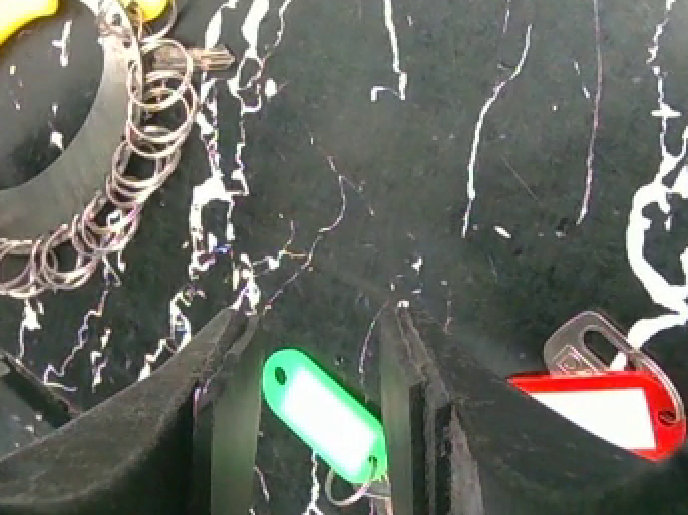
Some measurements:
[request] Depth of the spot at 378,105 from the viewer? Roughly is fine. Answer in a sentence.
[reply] The distance between the lens and the spot at 378,105 is 0.21 m.
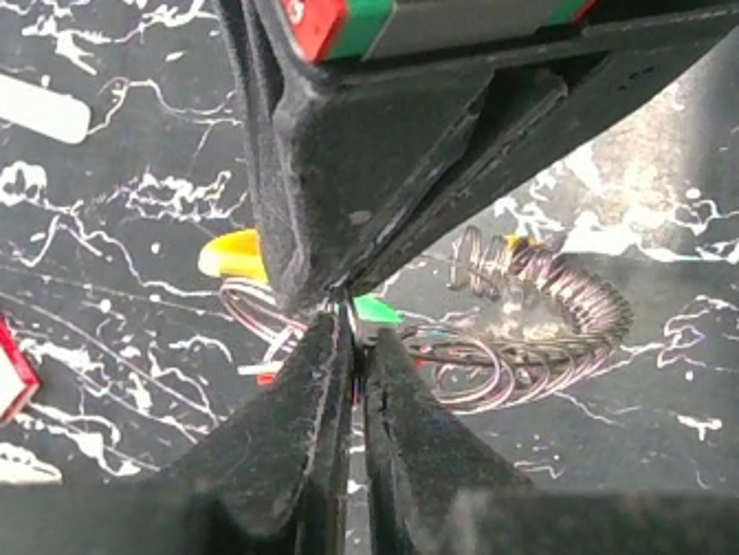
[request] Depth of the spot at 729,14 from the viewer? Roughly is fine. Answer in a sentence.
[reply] The distance between the lens and the spot at 729,14 is 0.10 m.
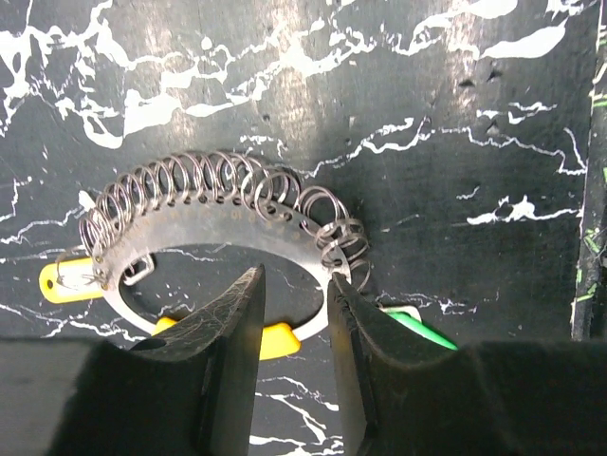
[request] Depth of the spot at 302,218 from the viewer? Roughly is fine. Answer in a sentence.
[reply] The distance between the lens and the spot at 302,218 is 0.17 m.
